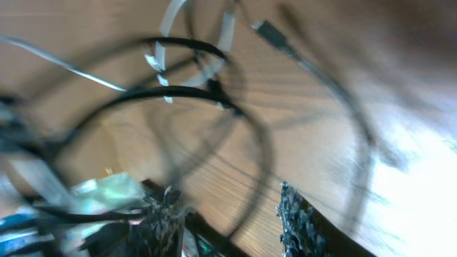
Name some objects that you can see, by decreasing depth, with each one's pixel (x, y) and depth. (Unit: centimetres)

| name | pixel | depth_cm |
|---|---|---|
| crumpled plastic packaging | [112, 192] | 93.5 |
| white cable | [22, 43] | 71.3 |
| black cable | [99, 54] | 64.4 |
| white cable | [157, 61] | 35.5 |
| black cable | [196, 59] | 26.8 |
| black cable | [260, 134] | 21.9 |
| black cable | [265, 30] | 18.0 |

